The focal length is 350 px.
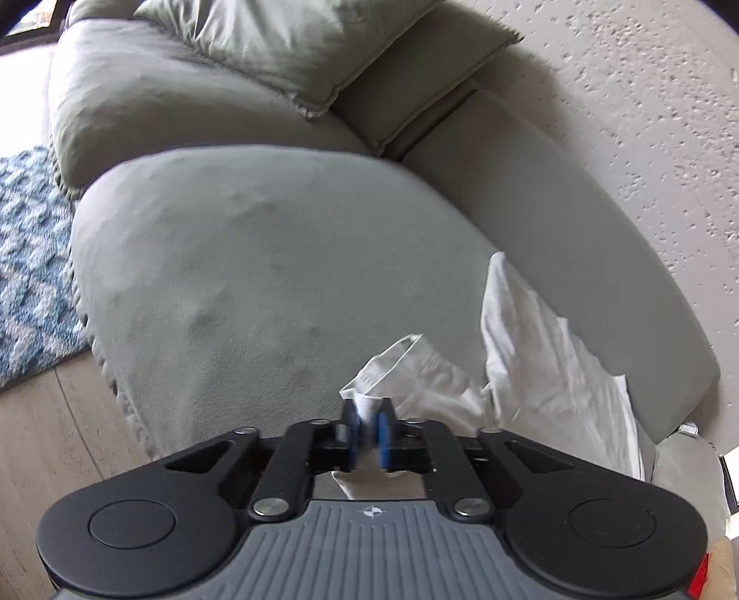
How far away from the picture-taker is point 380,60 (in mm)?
536

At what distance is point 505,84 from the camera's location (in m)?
0.62

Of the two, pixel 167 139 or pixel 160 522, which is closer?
pixel 160 522

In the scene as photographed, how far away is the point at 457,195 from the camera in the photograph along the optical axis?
2.099 ft

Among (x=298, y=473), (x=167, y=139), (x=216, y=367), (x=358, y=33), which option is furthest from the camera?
(x=358, y=33)

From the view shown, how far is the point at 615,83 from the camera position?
18.67 inches

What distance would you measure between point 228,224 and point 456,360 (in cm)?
22.6

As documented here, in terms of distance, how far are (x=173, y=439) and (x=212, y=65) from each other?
2.283 feet

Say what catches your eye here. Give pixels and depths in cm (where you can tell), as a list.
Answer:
- blue rug [33, 258]
- grey sofa [276, 258]: 24.6 cm

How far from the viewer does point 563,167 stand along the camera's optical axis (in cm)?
56.6

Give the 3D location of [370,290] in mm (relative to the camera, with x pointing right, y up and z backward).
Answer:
(-3, 29, -291)

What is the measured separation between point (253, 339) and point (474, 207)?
1.846 ft

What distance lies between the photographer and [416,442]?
102 millimetres

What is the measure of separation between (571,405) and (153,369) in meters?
0.45

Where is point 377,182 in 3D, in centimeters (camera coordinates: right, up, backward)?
(0.5, 20.6, -46.9)

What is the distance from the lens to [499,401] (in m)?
0.28

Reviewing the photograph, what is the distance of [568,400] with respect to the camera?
39.3 centimetres

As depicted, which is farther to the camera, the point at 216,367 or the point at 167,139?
the point at 167,139
